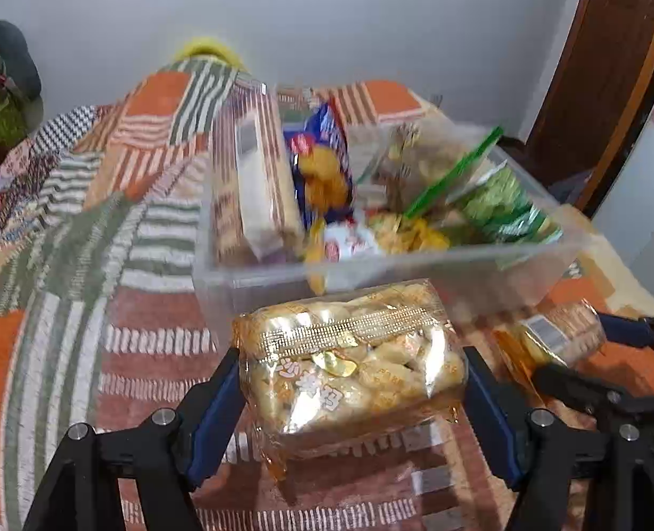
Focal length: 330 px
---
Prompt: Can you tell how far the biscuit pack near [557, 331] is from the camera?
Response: 5.7 inches

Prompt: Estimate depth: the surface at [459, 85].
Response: 63.9 inches

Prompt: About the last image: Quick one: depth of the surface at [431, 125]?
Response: 7.5 inches

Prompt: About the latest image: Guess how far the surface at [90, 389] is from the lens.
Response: 6.0 inches

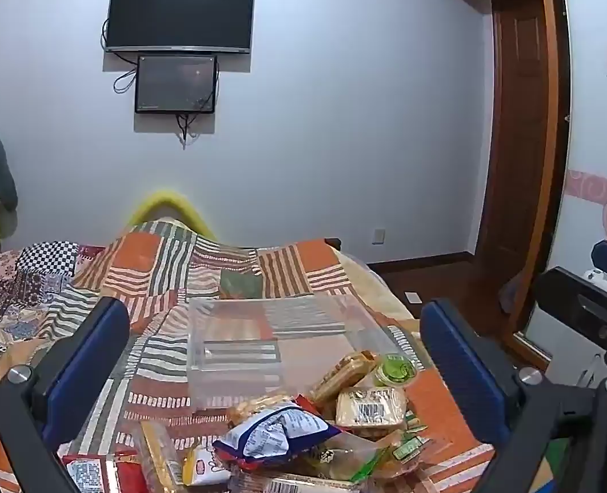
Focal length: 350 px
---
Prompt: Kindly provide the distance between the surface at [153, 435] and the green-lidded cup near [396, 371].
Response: 10.9 inches

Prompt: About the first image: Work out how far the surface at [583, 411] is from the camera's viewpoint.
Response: 4.0 inches

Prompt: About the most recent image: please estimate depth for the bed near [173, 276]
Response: 32.4 inches

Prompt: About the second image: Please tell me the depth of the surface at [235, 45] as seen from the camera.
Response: 58.3 inches

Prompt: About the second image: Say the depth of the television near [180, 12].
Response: 52.3 inches

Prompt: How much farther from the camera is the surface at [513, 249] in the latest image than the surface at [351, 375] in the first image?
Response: 77.3 inches

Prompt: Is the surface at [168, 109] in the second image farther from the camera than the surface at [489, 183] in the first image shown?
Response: yep

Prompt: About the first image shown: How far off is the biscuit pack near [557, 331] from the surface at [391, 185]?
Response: 5.7 inches

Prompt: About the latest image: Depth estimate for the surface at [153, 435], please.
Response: 12.0 inches

